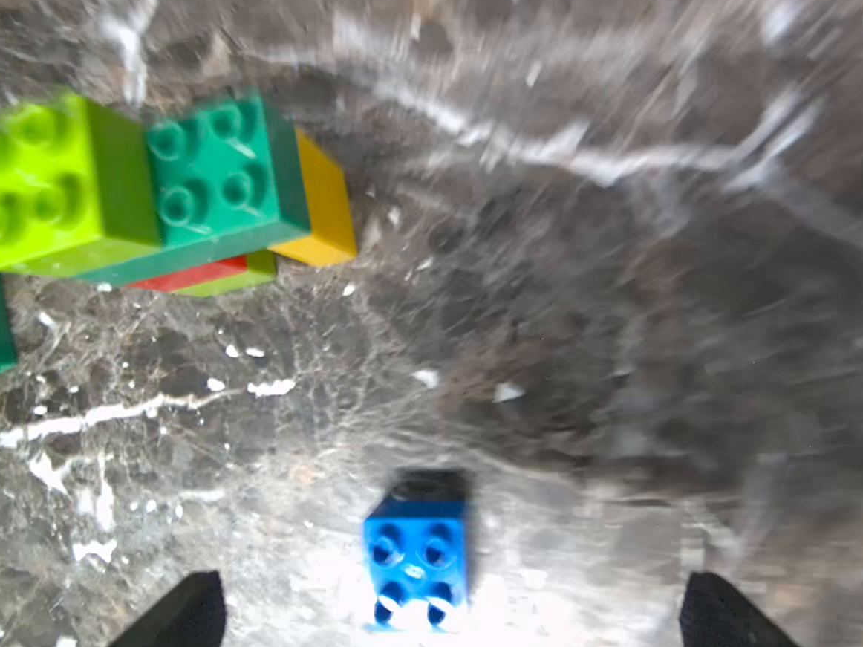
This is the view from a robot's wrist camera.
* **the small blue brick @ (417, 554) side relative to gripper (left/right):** left
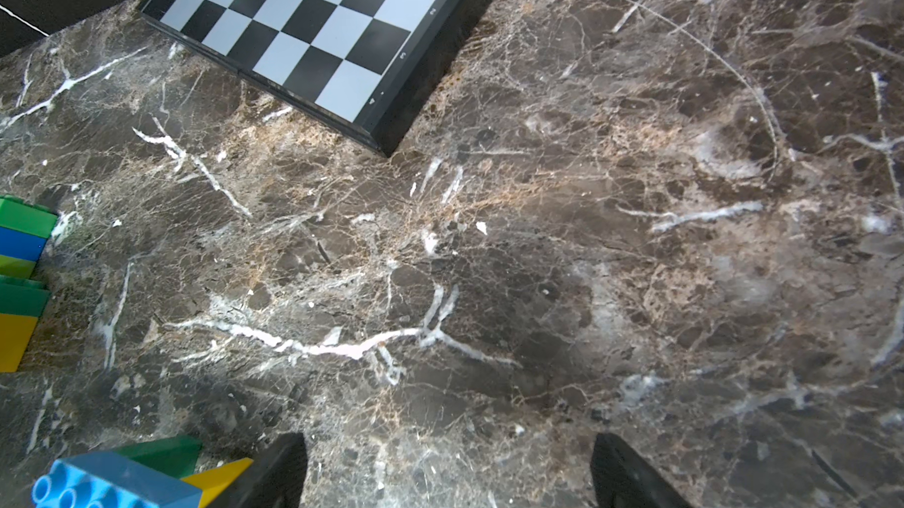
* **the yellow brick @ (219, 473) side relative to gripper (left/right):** left
